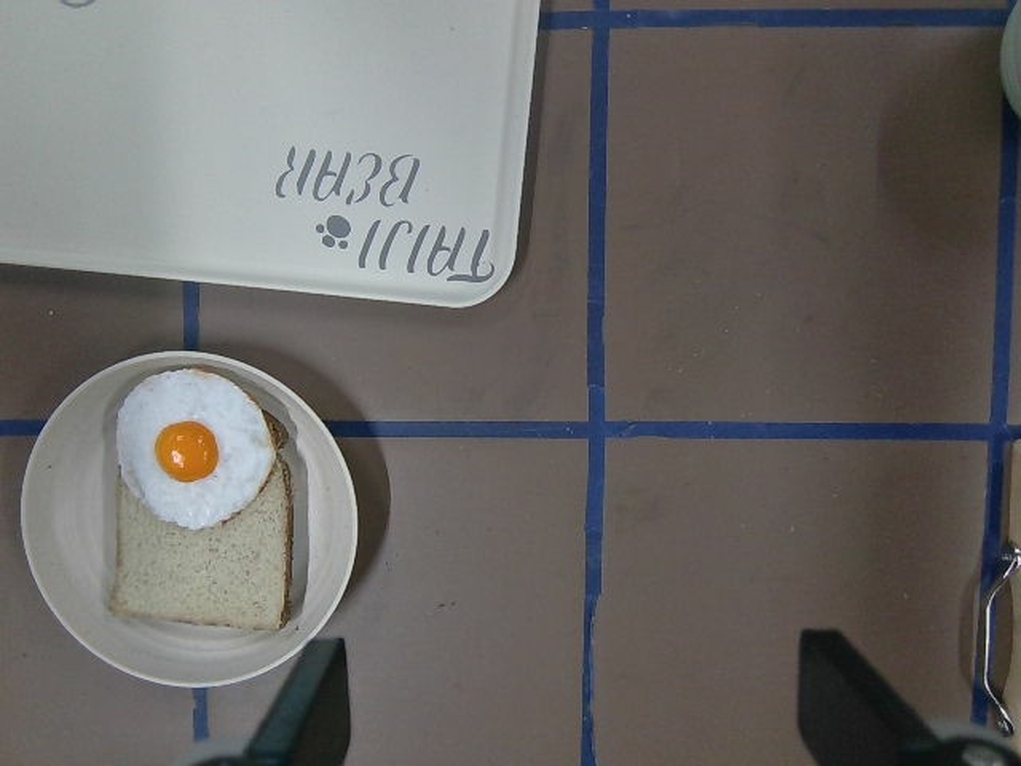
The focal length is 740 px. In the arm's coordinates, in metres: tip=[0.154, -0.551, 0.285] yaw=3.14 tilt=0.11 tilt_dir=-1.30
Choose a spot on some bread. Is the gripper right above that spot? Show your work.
Bread: at (225, 573)
Where the gripper would land: (550, 473)
Error right in the image: about -0.196 m
Error up in the image: about -0.053 m
Image right, in the arm's axes = (cos(yaw), sin(yaw)) = (cos(3.14), sin(3.14)) = (-1.000, 0.002)
Image up, in the arm's axes = (-sin(yaw), cos(yaw)) = (-0.002, -1.000)
Move = error right * image right + error up * image up = -0.196 * (-1.000, 0.002) + (-0.053) * (-0.002, -1.000) = (0.196, 0.053) m
Goal = tip + move = (0.154, -0.551) + (0.196, 0.053) = (0.350, -0.498) m
Length of the move = sqrt(0.196^2 + 0.053^2) = 0.203 m
Lined up (within 0.02 m)? 0.203 >= 0.02, so no
